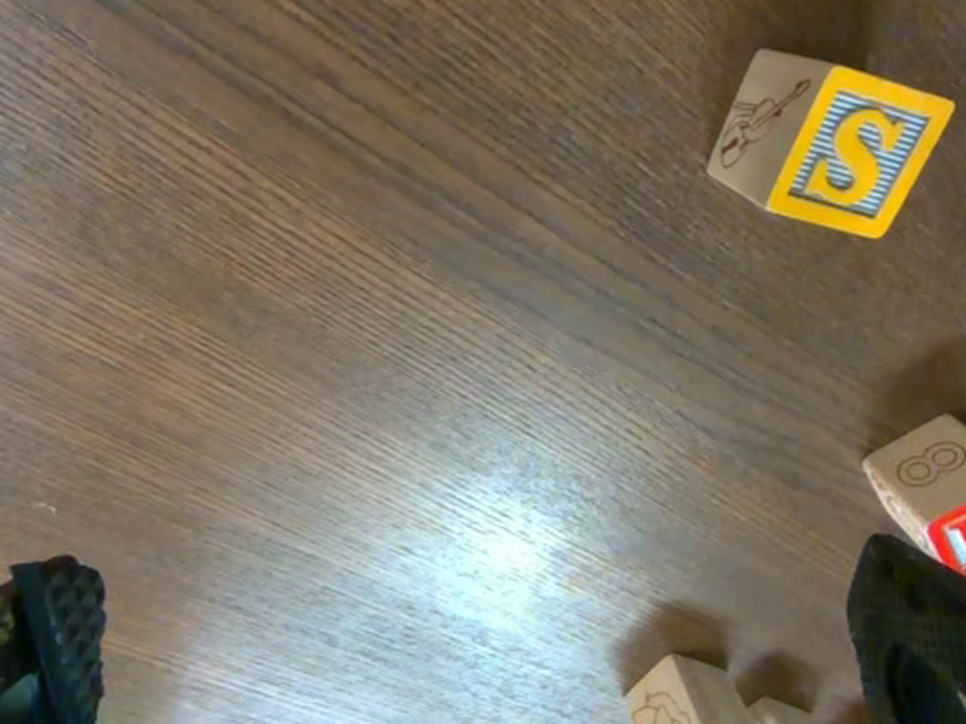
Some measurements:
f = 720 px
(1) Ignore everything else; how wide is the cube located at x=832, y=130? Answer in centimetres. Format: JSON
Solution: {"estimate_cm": 2.9}
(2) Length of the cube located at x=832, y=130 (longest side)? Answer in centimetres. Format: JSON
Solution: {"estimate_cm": 4.2}
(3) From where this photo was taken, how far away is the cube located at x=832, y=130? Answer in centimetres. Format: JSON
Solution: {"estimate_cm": 14.3}
